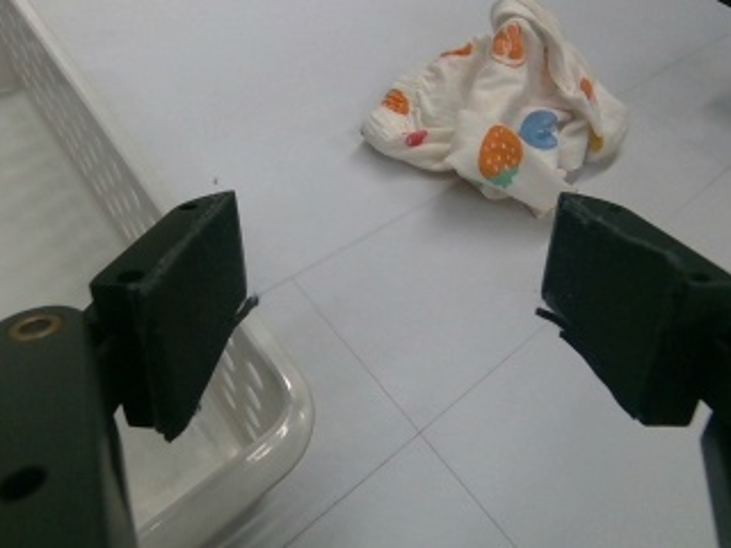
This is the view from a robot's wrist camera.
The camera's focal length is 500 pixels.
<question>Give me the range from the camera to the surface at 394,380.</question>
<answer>21.6 cm from the camera.</answer>
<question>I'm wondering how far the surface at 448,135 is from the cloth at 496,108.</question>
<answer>Approximately 3.3 cm.</answer>
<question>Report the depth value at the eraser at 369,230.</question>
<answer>I can't spot any eraser.</answer>
